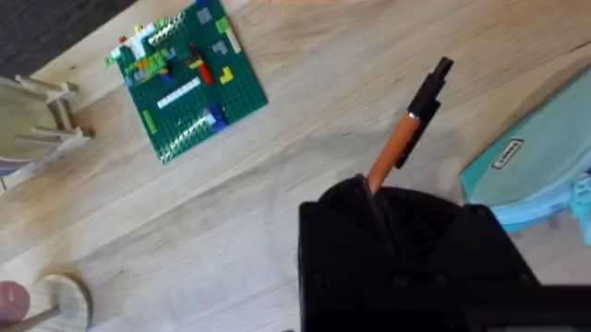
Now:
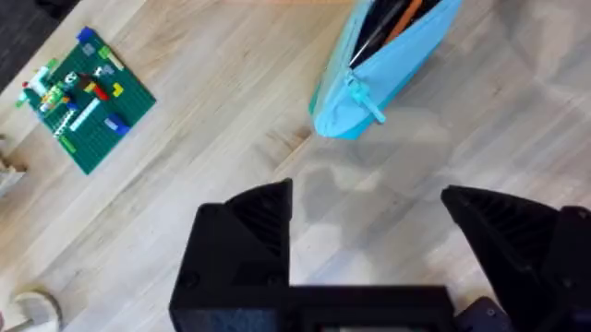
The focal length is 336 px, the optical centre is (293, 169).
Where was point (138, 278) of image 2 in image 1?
[191, 302]
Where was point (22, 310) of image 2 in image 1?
[50, 294]
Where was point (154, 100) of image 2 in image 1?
[266, 102]
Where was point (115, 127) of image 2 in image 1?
[211, 120]
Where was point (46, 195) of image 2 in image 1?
[108, 172]
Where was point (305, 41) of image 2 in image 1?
[484, 85]
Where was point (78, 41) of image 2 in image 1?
[193, 2]
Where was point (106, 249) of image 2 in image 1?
[162, 256]
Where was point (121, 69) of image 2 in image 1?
[237, 52]
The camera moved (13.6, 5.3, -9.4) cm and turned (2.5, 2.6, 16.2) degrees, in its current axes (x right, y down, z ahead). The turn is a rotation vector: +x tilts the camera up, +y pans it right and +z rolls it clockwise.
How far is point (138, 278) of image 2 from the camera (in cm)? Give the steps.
In image 1: (191, 302)
Lens distortion: small
Without the rotation = (191, 302) rotated by (-2.5, -2.6, -16.2) degrees = (217, 347)
Parallax in x = 217 - 138 = 79 px
Pixels from centre = 217 - 293 = -76 px
Depth = (focal length * move right - pixels from centre * move ahead) / parallax = (336 * 13.6 - (-76) * (-9.4)) / 79 = (4569.6 - 714.4) / 79 = 3855.2 / 79 = 48.8 cm
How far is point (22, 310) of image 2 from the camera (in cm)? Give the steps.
In image 1: (50, 294)
Lens distortion: small
Without the rotation = (50, 294) rotated by (-2.5, -2.6, -16.2) degrees = (70, 384)
Parallax in y = 384 - 310 = 74 px
Pixels from centre = 384 - 169 = 215 px
Depth = (focal length * move down - pixels from centre * move ahead) / parallax = (336 * 5.3 - 215 * (-9.4)) / 74 = (1780.8 - (-2021)) / 74 = 3801.8 / 74 = 51.4 cm
